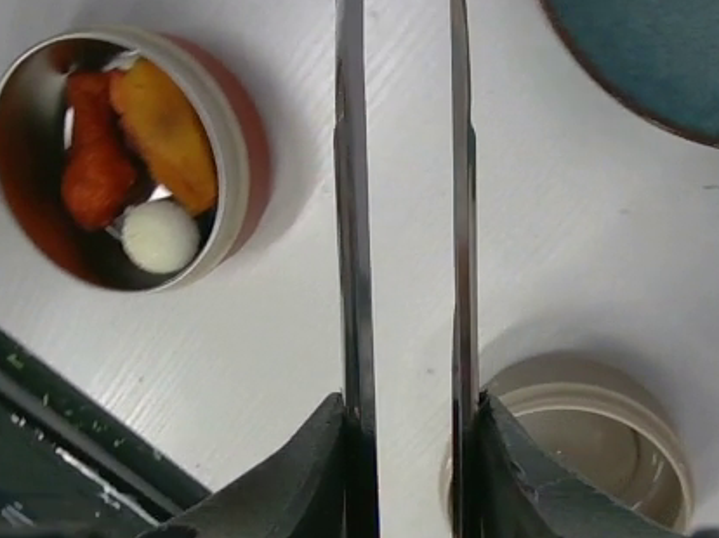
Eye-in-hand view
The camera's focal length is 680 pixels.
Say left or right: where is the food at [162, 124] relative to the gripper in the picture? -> left
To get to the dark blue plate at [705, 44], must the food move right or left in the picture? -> right
